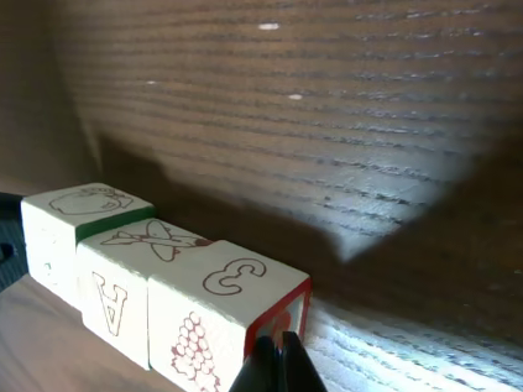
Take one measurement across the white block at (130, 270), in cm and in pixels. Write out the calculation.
True size ≈ 3.8 cm
Edge pixels: (99, 335), (155, 219)
Size in the image = sqrt((155 - 99)^2 + (335 - 219)^2) = 129 px
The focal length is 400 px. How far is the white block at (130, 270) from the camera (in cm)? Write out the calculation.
Distance from the camera = focal length * true size / size in the image = 400 * 3.8 / 129 = 11.8 cm
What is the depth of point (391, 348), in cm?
9.8
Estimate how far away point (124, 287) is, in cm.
10.3
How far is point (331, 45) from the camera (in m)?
0.087
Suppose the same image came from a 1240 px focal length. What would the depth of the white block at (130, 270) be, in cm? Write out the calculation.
Distance from the camera = focal length * true size / size in the image = 1240 * 3.8 / 129 = 36.5 cm
